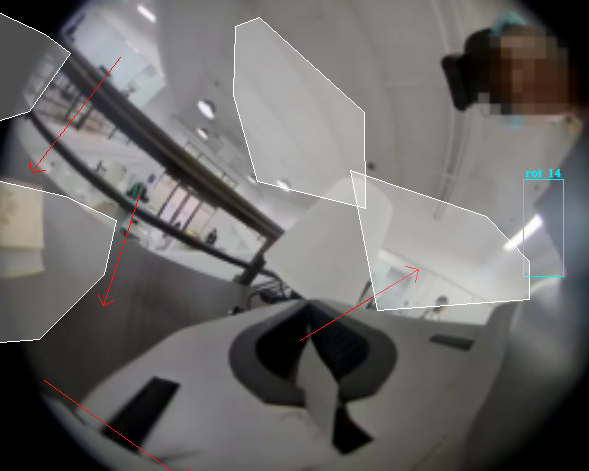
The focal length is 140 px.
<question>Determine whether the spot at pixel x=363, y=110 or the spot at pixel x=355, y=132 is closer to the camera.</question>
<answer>The spot at pixel x=363, y=110</answer>
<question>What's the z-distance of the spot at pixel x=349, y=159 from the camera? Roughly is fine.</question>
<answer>3.3 metres</answer>
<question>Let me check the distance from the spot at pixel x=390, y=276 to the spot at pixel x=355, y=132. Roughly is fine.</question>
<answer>4.6 metres</answer>
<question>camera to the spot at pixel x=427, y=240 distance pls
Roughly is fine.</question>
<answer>2.6 metres</answer>
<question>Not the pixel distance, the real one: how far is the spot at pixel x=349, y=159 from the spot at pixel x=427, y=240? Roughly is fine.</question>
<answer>2.8 metres</answer>
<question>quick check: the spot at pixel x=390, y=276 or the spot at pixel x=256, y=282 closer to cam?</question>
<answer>The spot at pixel x=256, y=282</answer>
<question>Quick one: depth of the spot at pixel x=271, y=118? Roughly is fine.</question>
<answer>3.3 metres</answer>
